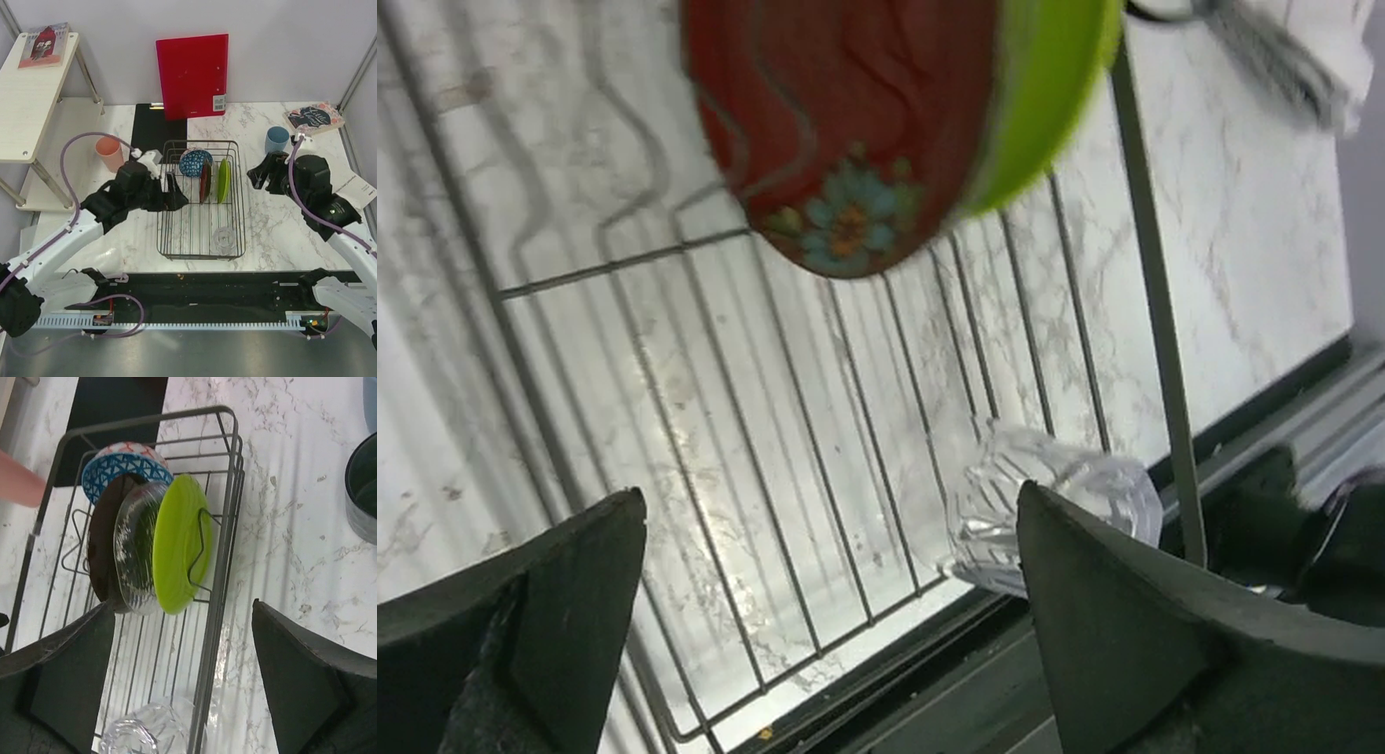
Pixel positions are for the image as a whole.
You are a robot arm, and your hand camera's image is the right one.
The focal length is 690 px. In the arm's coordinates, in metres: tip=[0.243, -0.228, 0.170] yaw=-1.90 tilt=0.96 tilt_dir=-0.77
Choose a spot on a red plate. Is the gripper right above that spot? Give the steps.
Red plate: at (845, 122)
Going straight down, the gripper lands at: (637, 451)
Error right in the picture ≈ 0.052 m
Error up in the picture ≈ 0.118 m
Picture right, in the arm's axes = (cos(yaw), sin(yaw)) = (cos(-1.90), sin(-1.90)) = (-0.323, -0.946)
Picture up, in the arm's axes = (-sin(yaw), cos(yaw)) = (0.946, -0.323)
Move = error right × picture right + error up × picture up = 0.052 × (-0.323, -0.946) + 0.118 × (0.946, -0.323) = (0.095, -0.087) m
Goal = tip + move = (0.243, -0.228) + (0.095, -0.087) = (0.338, -0.315) m
Length of the move = √(0.095² + (-0.087)²) = 0.129 m
Lined up (within 0.02 m)? 0.129 ≥ 0.02, so no
